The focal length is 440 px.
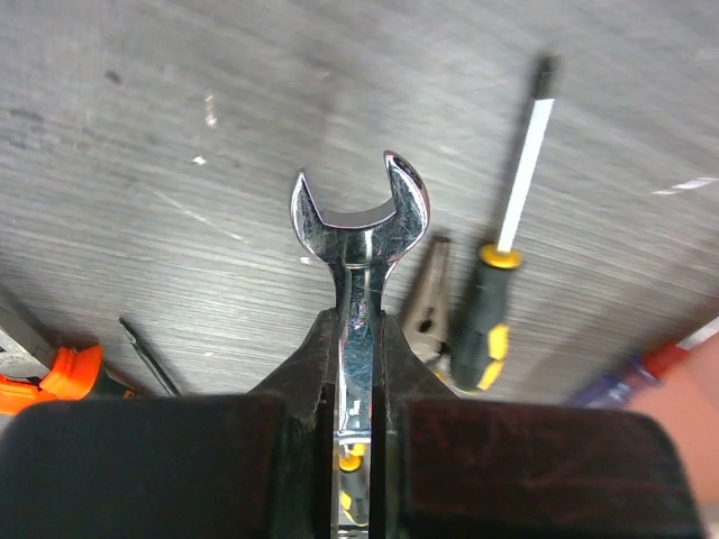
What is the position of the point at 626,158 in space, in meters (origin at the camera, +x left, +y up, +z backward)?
(-0.102, 0.043, -0.167)

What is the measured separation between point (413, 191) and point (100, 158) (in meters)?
0.10

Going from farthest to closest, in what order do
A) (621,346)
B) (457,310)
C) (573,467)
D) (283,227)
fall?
(621,346) → (457,310) → (283,227) → (573,467)

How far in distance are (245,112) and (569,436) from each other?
0.13 m

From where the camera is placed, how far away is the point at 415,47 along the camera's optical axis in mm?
129

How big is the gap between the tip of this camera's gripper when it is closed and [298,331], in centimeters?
6.5

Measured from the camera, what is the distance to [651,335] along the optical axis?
254mm

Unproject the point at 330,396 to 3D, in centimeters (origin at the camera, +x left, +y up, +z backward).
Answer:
(0.5, -2.3, -8.1)

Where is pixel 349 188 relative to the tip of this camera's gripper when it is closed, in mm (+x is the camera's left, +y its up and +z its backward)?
(1, 47, -9)

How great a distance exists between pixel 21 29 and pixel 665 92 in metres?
0.20

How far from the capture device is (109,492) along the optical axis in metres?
0.03

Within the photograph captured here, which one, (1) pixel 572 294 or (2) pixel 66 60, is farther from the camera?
(1) pixel 572 294

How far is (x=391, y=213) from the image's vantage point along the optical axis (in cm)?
12.0

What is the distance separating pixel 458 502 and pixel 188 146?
0.14 m

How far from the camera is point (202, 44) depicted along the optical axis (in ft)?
0.40

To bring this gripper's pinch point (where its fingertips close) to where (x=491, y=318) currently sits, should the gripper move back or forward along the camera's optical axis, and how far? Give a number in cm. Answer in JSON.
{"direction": "forward", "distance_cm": 4.1}

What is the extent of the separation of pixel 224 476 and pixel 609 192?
7.42 inches

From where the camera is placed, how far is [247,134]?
5.49 inches

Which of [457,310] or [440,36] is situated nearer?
[440,36]

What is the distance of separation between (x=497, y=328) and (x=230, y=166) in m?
0.13

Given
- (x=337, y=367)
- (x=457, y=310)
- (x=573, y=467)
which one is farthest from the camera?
(x=457, y=310)

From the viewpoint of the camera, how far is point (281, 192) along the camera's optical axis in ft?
0.51

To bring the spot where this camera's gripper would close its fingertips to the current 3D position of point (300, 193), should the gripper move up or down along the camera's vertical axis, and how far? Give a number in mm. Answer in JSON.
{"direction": "up", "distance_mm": 38}

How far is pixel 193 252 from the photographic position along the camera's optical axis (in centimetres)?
16.8

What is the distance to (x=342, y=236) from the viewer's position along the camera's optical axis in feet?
0.40

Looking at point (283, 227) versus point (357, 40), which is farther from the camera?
point (283, 227)

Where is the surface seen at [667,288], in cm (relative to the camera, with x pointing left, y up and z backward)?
(-15.9, -0.9, -22.6)
